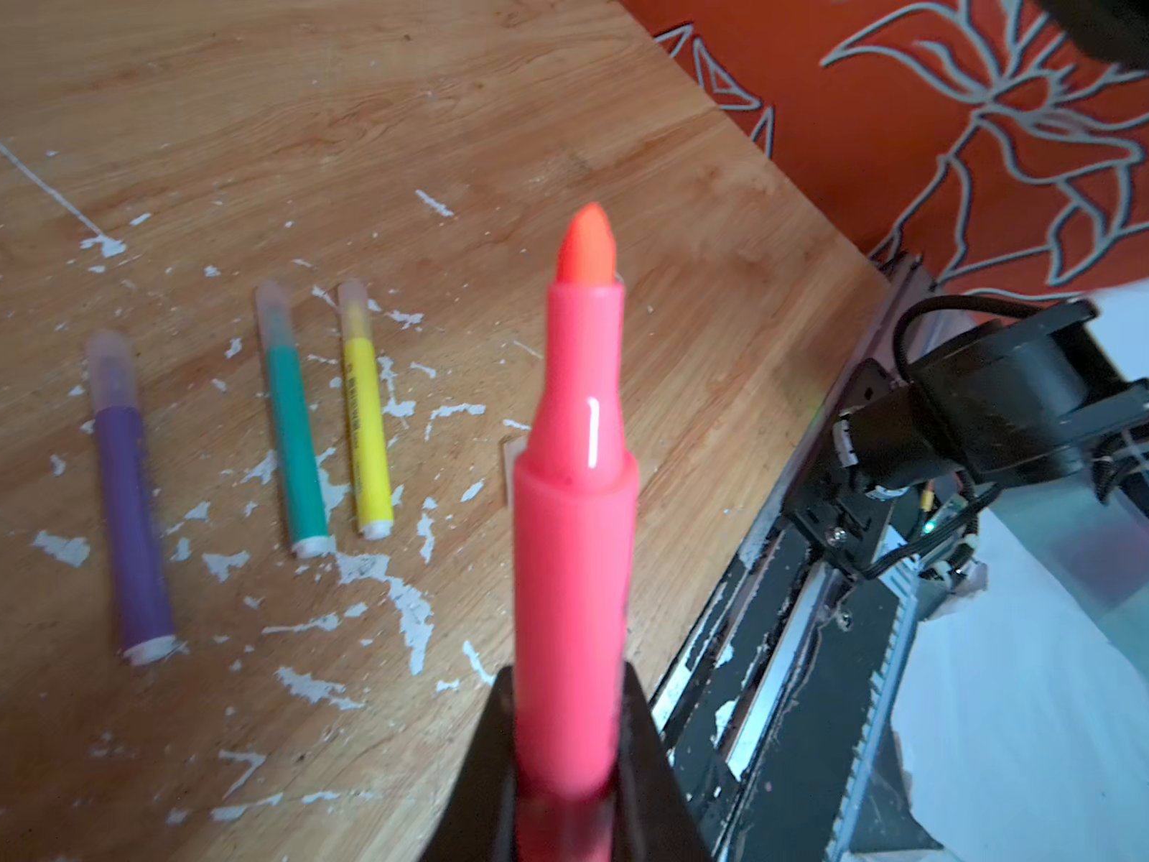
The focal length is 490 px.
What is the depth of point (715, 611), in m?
0.29
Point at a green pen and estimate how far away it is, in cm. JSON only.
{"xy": [311, 543], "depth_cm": 21.2}
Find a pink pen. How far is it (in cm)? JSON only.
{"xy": [574, 468], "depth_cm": 5.1}
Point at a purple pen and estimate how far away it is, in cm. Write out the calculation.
Location: (134, 546)
Edge pixels: (101, 331), (151, 661)
Apparent size = sqrt((151 - 101)**2 + (661 - 331)**2) = 334 px
Actual size ~ 13.4 cm
Depth = focal length * actual size / apparent size = 490 * 13.4 / 334 = 19.7 cm
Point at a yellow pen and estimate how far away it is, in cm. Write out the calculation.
Location: (359, 354)
Edge pixels: (350, 280), (377, 539)
Apparent size = sqrt((377 - 350)**2 + (539 - 280)**2) = 260 px
Actual size ~ 13.4 cm
Depth = focal length * actual size / apparent size = 490 * 13.4 / 260 = 25.3 cm
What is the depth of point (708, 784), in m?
0.25
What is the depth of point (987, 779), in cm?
31.0
